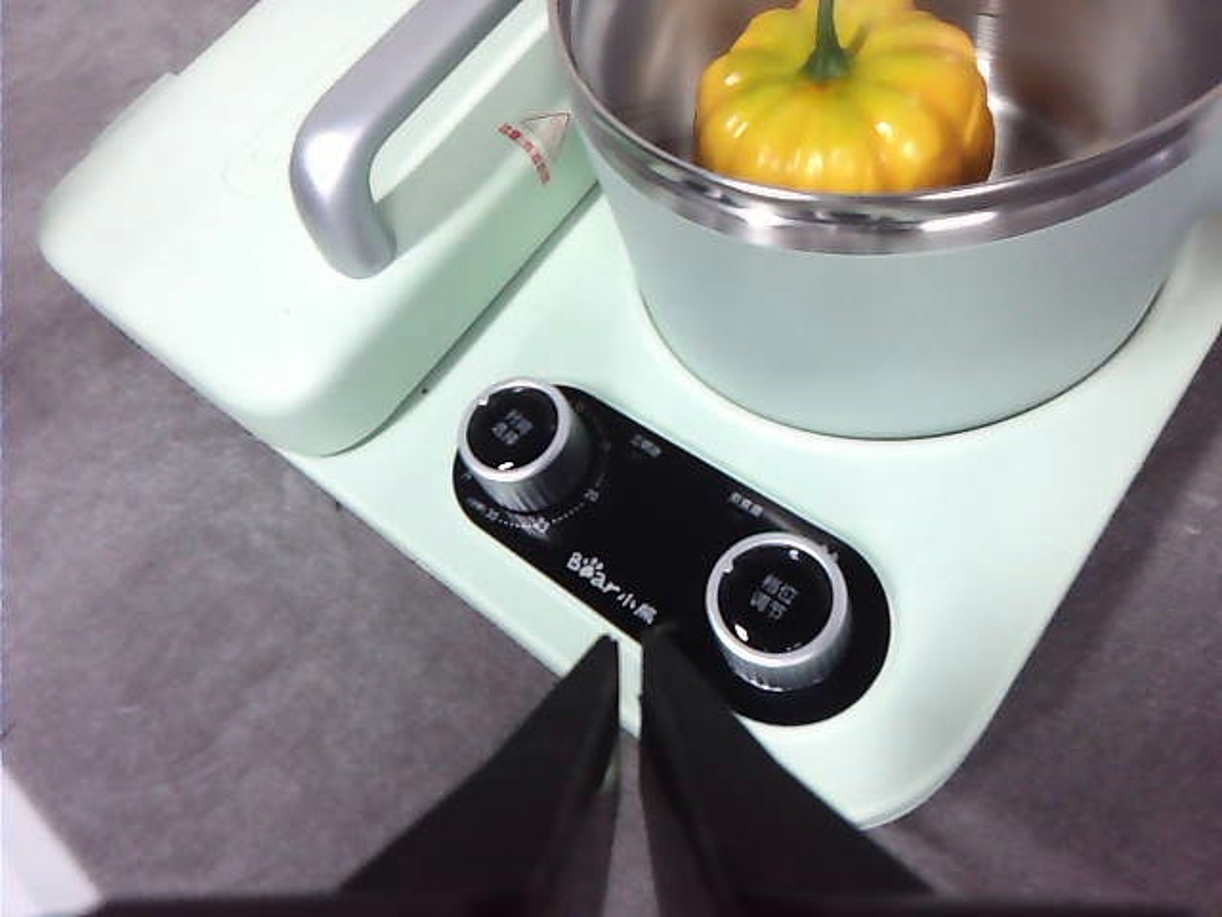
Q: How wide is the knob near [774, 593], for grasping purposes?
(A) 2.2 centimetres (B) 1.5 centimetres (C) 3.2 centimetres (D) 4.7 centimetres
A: C
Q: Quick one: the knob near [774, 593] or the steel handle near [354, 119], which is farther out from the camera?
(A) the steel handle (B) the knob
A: A
